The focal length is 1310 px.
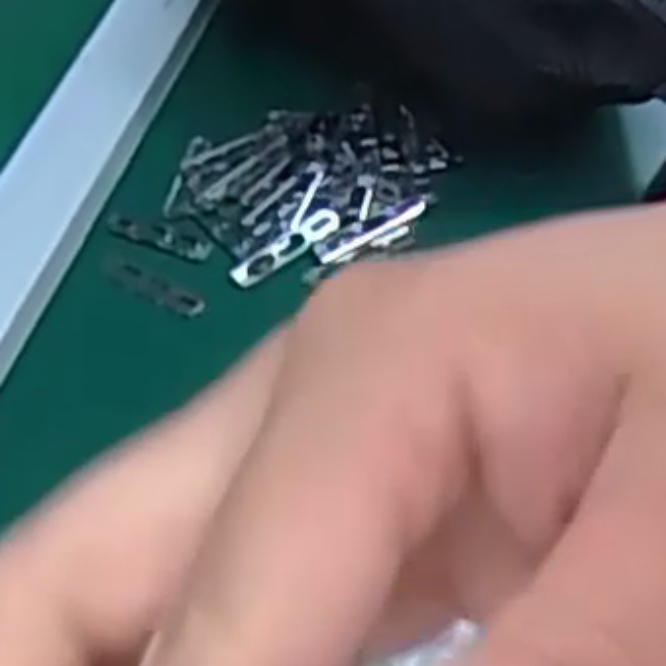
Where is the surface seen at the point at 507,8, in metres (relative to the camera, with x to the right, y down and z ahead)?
(0.058, -0.108, 0.428)

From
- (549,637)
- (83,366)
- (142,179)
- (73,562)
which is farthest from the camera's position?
(142,179)

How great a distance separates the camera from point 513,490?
5.80 inches

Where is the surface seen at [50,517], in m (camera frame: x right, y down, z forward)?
(-0.035, 0.022, 0.164)

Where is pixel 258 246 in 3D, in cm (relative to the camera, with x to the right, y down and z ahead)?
(-2.6, -3.1, 46.3)

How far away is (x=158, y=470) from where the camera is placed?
0.166 meters

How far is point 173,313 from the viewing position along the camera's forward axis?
0.452 metres

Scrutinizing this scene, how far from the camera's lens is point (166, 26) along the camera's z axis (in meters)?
0.554

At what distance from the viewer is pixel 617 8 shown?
1.396 ft

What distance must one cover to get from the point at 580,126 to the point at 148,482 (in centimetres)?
31.8

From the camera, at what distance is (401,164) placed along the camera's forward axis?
48.3cm

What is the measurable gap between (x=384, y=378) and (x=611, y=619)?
0.035m

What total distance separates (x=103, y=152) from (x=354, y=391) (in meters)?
0.394

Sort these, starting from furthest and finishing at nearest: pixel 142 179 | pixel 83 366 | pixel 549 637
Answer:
pixel 142 179 → pixel 83 366 → pixel 549 637

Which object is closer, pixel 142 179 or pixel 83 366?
pixel 83 366

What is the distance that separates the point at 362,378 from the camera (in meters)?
0.143

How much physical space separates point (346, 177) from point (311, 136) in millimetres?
25

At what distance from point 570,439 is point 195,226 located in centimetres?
34.2

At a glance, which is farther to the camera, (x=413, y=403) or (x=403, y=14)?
(x=403, y=14)

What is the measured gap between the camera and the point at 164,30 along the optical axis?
0.552 meters

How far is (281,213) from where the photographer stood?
475 mm

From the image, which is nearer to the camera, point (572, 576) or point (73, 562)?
point (572, 576)
